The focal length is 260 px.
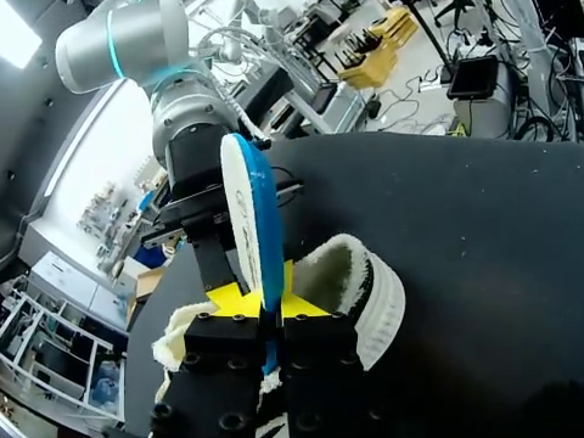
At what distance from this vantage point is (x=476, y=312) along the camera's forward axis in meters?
0.113

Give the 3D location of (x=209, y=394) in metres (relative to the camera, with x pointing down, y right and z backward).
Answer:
(0.050, -0.021, -0.057)

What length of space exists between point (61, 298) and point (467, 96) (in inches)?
179.29

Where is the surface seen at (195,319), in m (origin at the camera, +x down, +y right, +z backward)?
(0.037, -0.034, -0.083)

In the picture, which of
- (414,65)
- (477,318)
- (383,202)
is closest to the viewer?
(477,318)

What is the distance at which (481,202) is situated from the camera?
0.142m

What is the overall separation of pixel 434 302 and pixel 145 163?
4778 millimetres

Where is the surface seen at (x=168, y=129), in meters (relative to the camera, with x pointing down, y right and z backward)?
(-0.085, -0.119, -0.217)

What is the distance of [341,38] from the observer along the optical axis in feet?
7.305

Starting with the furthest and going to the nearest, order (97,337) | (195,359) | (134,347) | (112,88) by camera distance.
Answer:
(112,88) > (97,337) > (134,347) > (195,359)

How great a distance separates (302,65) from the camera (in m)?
1.709

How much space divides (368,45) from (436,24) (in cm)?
77.6

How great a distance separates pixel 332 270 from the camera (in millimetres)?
165

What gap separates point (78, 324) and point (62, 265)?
118.4cm

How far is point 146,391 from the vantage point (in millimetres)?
334

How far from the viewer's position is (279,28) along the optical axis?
54.72 inches

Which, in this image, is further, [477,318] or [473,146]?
[473,146]

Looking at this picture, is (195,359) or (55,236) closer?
(195,359)

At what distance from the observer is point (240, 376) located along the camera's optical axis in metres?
0.066

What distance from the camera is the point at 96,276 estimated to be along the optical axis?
339.3 centimetres

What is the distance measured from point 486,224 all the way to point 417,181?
0.076 metres

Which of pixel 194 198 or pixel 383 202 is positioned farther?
pixel 383 202

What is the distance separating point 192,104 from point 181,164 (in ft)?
0.252
